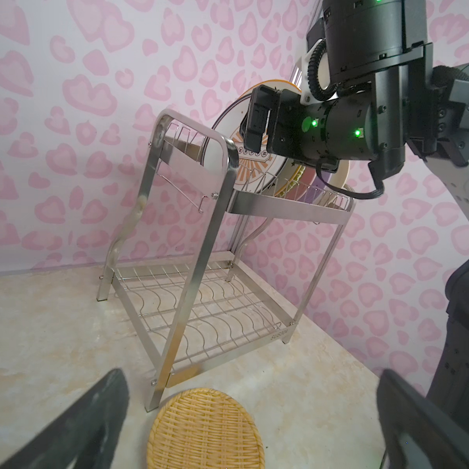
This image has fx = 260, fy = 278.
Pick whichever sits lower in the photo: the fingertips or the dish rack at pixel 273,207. the fingertips
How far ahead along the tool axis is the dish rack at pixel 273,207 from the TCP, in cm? 30.2
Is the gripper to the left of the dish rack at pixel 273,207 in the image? yes
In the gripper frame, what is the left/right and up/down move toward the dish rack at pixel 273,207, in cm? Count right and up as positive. 3.4, -5.6
